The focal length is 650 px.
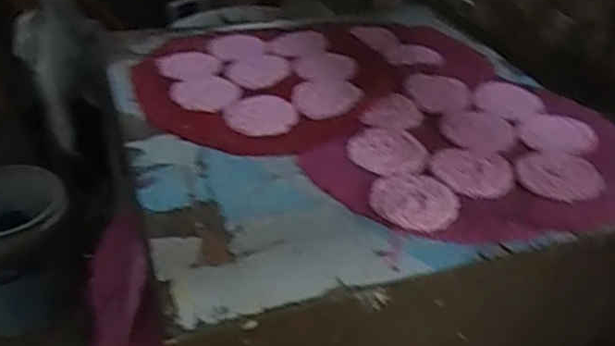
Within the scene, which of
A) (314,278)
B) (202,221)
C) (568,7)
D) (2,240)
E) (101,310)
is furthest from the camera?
(2,240)

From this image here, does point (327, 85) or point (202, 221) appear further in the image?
point (327, 85)

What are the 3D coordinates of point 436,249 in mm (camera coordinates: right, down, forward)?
(111, 66, 563)

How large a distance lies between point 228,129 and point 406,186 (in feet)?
0.701

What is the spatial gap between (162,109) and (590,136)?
48.1cm

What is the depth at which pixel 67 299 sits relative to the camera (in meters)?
1.723

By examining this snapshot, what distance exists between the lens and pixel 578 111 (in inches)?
30.30

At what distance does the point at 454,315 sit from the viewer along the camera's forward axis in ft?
1.918

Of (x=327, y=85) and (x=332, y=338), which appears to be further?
(x=327, y=85)

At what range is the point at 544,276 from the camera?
1.932 feet

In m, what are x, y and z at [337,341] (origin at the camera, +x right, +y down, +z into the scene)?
(0.025, 0.144, 0.557)

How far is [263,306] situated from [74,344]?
1.422 metres

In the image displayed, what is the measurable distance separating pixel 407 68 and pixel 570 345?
14.70 inches

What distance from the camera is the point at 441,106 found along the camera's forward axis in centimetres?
76.0

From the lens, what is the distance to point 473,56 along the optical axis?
88.3 centimetres

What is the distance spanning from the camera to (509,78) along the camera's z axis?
0.831m

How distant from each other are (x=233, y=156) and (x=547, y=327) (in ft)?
1.182

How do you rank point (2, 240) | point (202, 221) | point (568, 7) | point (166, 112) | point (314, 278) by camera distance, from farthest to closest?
point (2, 240) > point (568, 7) > point (166, 112) > point (202, 221) > point (314, 278)

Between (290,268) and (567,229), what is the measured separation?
0.858ft

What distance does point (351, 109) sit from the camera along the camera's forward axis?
741 mm

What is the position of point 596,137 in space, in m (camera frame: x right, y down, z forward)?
(0.316, -0.039, 0.713)

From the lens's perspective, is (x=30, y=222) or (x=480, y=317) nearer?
(x=480, y=317)

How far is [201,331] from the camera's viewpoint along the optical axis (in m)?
0.483
